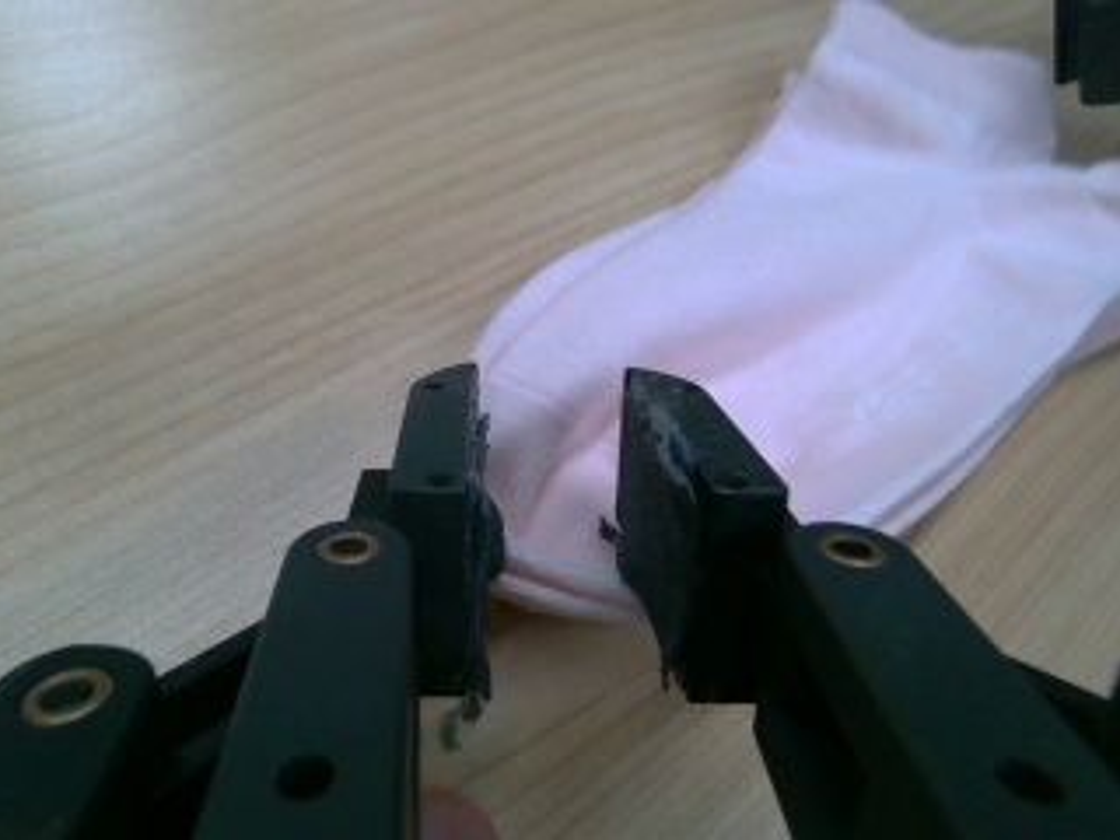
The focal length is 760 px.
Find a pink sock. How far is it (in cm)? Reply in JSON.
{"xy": [876, 285], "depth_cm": 14.9}
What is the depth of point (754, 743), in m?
0.11
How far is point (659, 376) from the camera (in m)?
0.10
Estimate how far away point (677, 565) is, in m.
0.08
